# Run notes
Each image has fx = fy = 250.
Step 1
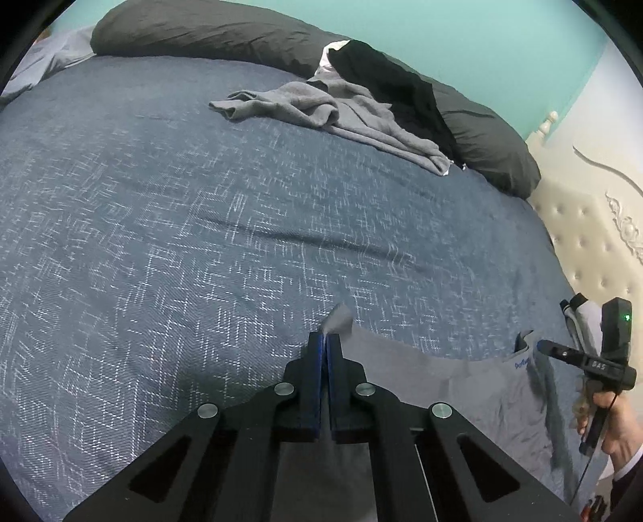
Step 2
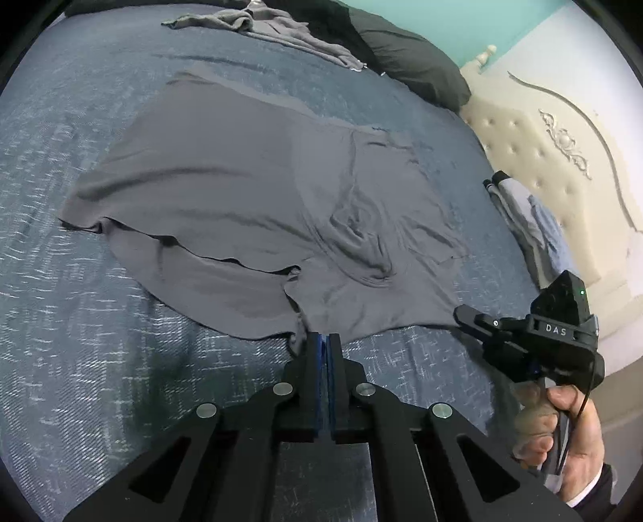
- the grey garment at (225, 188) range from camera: 6 inches
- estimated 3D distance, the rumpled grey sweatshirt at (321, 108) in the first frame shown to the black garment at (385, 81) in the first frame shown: 12 inches
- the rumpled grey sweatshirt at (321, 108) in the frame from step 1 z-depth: 12 inches
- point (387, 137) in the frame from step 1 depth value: 17 inches
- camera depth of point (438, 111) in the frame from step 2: 32 inches
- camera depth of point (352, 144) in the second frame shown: 10 inches
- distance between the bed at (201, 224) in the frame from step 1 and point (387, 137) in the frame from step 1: 17 inches
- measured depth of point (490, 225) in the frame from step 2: 18 inches
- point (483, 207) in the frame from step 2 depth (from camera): 19 inches
